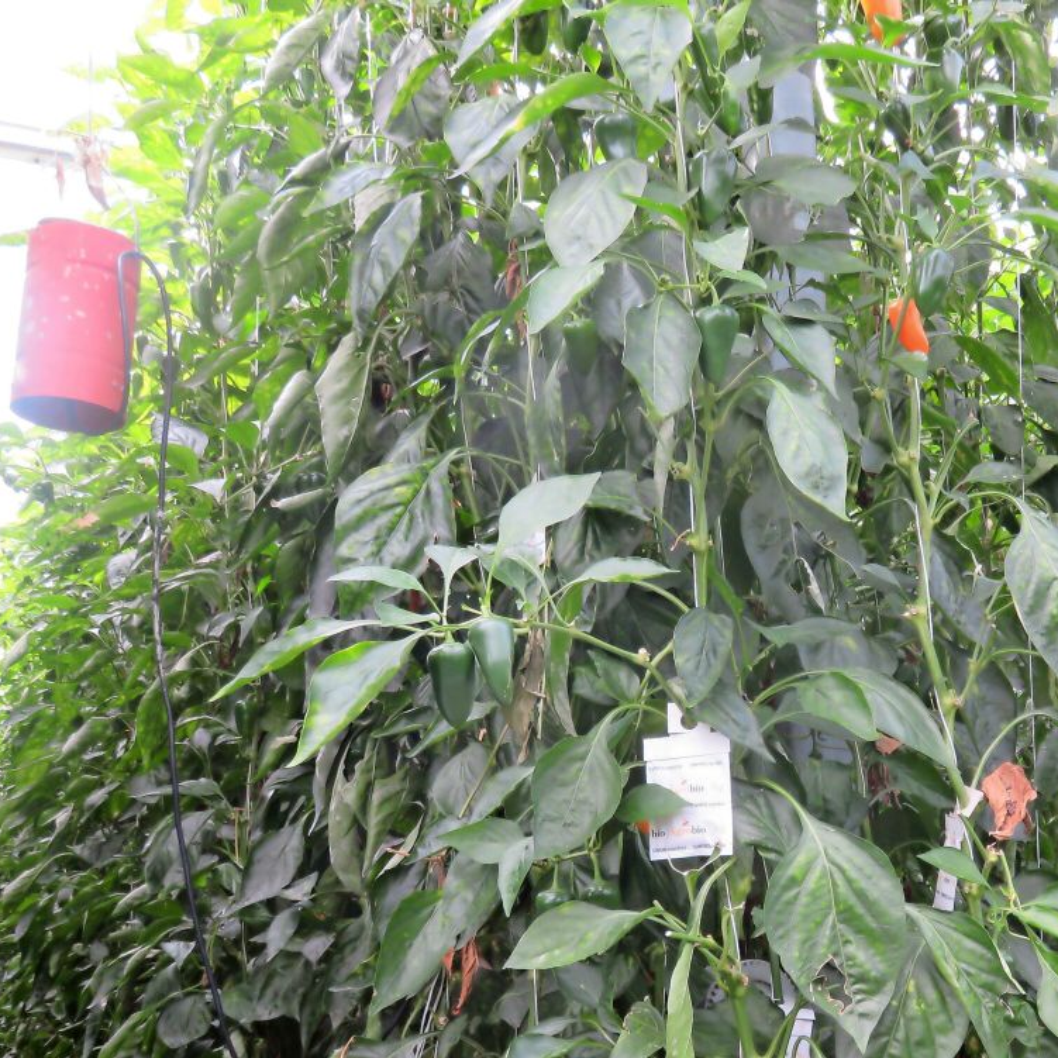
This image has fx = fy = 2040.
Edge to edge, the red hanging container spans 0.11 m.
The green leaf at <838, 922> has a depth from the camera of 1.37 m.
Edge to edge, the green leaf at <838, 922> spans 0.09 m.
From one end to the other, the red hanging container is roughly 0.20 m.
